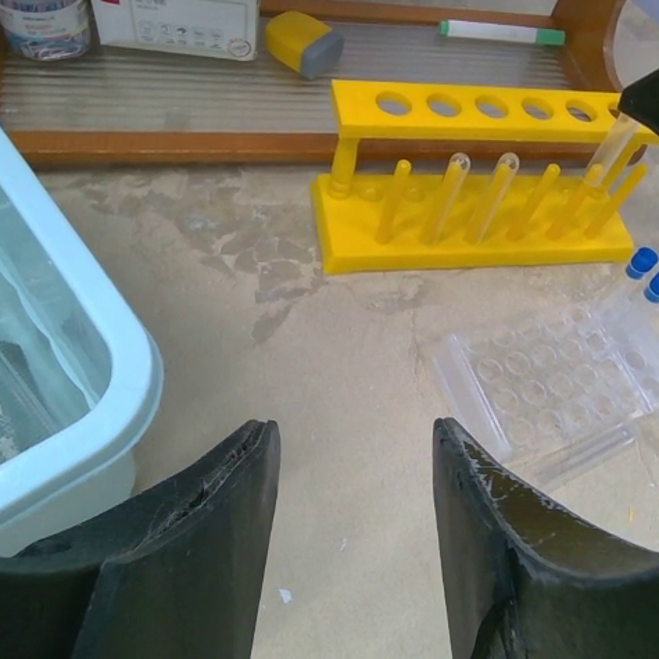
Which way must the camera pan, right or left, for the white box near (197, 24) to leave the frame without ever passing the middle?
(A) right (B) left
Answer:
(A)
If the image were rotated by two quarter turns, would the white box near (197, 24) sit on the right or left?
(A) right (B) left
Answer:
(A)
